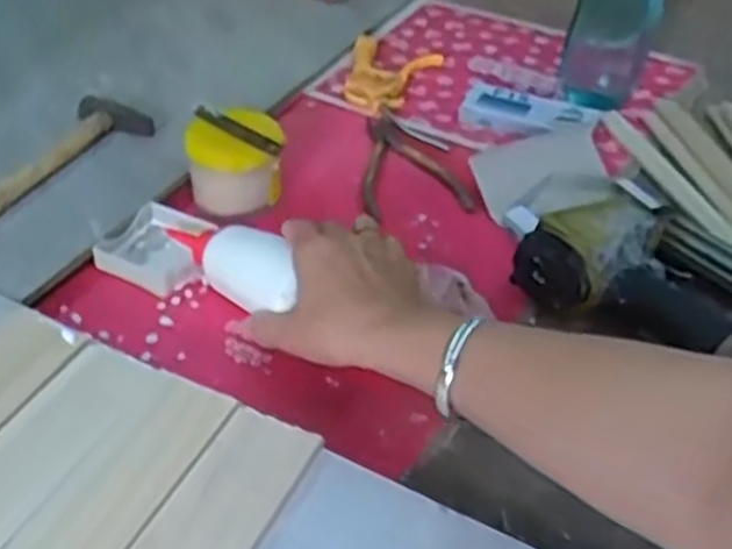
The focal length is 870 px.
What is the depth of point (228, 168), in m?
0.703
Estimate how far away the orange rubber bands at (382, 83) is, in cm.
89.8
